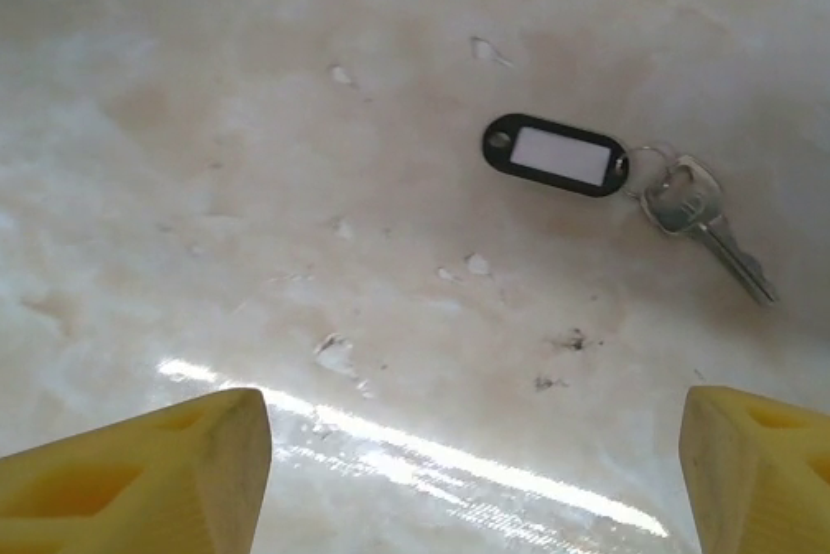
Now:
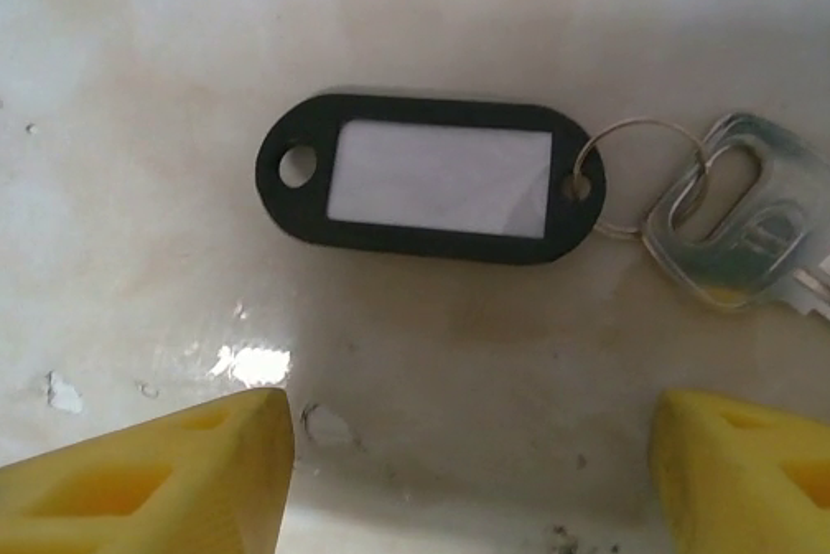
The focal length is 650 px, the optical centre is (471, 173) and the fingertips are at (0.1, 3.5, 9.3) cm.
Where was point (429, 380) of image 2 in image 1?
[532, 249]
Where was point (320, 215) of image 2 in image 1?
[507, 160]
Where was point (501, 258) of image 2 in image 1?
[581, 191]
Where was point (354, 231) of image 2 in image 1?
[521, 169]
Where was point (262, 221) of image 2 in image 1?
[475, 160]
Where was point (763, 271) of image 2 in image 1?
[686, 220]
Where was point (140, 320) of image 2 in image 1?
[396, 198]
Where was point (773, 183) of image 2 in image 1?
[695, 185]
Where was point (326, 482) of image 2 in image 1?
[469, 290]
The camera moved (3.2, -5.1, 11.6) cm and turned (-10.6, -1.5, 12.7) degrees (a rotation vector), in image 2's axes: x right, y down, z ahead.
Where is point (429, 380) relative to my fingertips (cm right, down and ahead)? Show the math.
In image 1: (532, 249)
Lens distortion: small
Corrected for the turn = (532, 249) rotated by (10.6, 1.5, -12.7) degrees = (551, 112)
Parallax in y = 112 − 380 = -268 px
Pixels from centre = 112 − 173 = -61 px
Depth = (focal length × move down − pixels from centre × move ahead) / parallax = (650 × (-5.1) − (-61) × 11.6) / (-268) = (-3315 − (-707.6)) / (-268) = -2607.4 / (-268) = 9.7 cm
Right of the camera = (x − centre x) × depth / focal length = (429 − 471) × 9.7 / 650 = -0.6 cm
Down from the camera = (y − centre y) × depth / focal length = (380 − 173) × 9.7 / 650 = 3.1 cm
Offset = (right, down, depth) − fingertips = (-0.6, 3.1, 9.7) − (0.1, 3.5, 9.3) = (-0.7, -0.4, 0.4) cm
Between the fingers? maybe
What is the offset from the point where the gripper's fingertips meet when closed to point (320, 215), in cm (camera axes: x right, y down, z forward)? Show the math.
In image 1: (507, 160)
Lens distortion: small
Corrected for the turn = (507, 160) rotated by (10.6, 1.5, -12.7) degrees = (508, 29)
Parallax in x = 508 − 320 = 188 px
Pixels from centre = 508 − 471 = 37 px
Depth = (focal length × move right − pixels from centre × move ahead) / parallax = (650 × 3.2 − 37 × 11.6) / 188 = (2080 − 429.2) / 188 = 1650.8 / 188 = 8.8 cm
Right of the camera = (x − centre x) × depth / focal length = (320 − 471) × 8.8 / 650 = -2.0 cm
Down from the camera = (y − centre y) × depth / focal length = (215 − 173) × 8.8 / 650 = 0.6 cm
Offset = (right, down, depth) − fingertips = (-2.0, 0.6, 8.8) − (0.1, 3.5, 9.3) = (-2.1, -2.9, -0.5) cm
Between the fingers? no
